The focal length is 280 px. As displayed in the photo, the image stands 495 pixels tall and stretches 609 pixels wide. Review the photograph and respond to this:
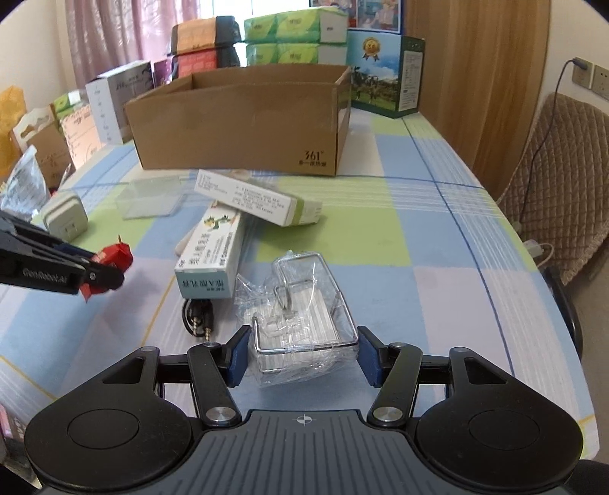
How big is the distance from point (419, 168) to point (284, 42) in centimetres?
41.3

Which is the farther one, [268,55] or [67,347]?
[268,55]

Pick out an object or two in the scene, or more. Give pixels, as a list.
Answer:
- wire rack [305, 316]

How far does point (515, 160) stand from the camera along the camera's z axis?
2.443 feet

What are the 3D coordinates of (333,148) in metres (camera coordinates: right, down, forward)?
(0.037, -0.144, 0.338)

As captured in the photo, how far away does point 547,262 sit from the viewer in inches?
20.31

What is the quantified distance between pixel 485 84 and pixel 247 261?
84.6 cm

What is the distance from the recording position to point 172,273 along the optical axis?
0.252m

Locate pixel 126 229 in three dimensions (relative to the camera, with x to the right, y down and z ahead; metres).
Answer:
(-0.224, -0.043, 0.307)

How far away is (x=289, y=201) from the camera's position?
0.774ft

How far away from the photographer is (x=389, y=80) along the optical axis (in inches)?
19.70

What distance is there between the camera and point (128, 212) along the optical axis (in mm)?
332

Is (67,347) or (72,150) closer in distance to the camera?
(67,347)

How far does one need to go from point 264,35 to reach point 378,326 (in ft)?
2.195

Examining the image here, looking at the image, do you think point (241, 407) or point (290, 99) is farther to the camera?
point (290, 99)

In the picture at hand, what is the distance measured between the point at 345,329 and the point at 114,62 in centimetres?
199.7

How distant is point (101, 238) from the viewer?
29.6 centimetres

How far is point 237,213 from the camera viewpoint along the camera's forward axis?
0.261m
